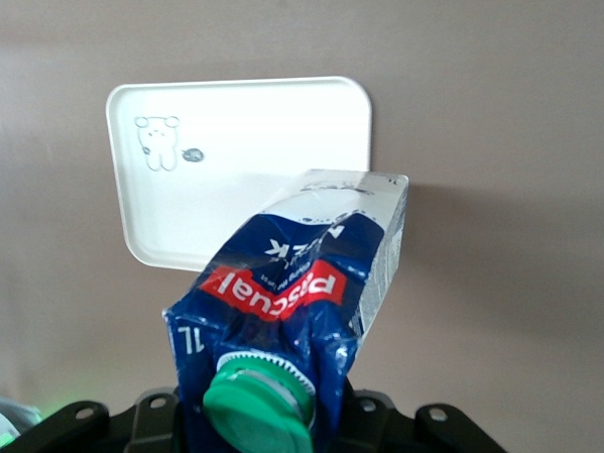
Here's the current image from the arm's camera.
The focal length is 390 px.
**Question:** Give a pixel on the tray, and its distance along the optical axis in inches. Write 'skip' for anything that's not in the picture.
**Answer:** (237, 158), 17 inches

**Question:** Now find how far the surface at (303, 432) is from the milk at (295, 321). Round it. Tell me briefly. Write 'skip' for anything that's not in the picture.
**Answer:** Best guess: 1 inch.

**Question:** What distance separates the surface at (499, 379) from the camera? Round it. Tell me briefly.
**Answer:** Estimated at 17 inches.

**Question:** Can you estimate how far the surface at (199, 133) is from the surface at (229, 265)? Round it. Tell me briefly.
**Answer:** Looks like 13 inches.

